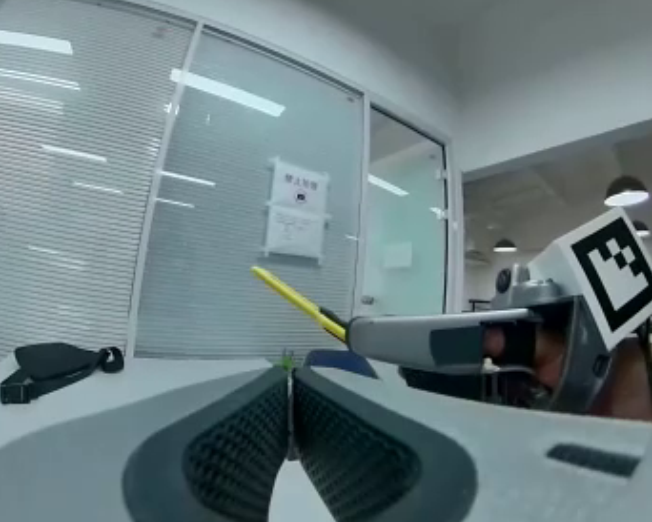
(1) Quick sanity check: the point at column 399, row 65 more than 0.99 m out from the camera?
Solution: yes
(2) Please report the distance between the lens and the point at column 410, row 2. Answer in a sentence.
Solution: Seen from the camera, the point at column 410, row 2 lies at a depth of 1.92 m.
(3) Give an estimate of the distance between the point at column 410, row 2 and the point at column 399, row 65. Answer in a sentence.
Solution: As the crow flies, the point at column 410, row 2 to the point at column 399, row 65 is 0.78 m.
